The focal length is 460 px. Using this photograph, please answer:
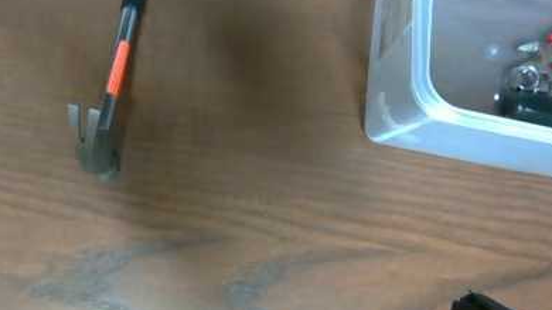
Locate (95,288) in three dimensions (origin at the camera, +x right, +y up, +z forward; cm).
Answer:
(-10.4, -7.7, 25.5)

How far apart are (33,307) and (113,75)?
140mm

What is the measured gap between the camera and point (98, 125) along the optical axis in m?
0.246

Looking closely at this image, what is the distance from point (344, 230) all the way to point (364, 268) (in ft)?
0.084

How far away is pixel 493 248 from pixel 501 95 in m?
0.103

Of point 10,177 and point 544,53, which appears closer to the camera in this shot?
point 10,177

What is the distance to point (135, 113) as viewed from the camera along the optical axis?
0.915 ft

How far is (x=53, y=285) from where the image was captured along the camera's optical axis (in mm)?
251

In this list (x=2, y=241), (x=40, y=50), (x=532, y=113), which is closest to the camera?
(x=2, y=241)

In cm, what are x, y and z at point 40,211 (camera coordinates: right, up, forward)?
(-13.9, -3.3, 25.7)

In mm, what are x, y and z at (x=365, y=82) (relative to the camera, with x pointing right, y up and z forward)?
(58, 48, 312)

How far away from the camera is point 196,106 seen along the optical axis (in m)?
0.287

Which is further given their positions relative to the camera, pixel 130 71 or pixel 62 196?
pixel 130 71

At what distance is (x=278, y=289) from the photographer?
27.4 cm

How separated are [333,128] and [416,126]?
78 millimetres

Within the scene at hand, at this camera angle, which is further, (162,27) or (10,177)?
(162,27)

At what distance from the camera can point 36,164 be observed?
261 mm

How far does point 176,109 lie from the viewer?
0.284 metres

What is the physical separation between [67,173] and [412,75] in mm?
198

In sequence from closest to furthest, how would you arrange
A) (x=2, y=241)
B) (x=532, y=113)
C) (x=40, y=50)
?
1. (x=2, y=241)
2. (x=40, y=50)
3. (x=532, y=113)

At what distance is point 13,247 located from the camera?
0.821 feet

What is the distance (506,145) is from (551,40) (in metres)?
0.149

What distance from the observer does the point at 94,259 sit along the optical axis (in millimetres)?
258
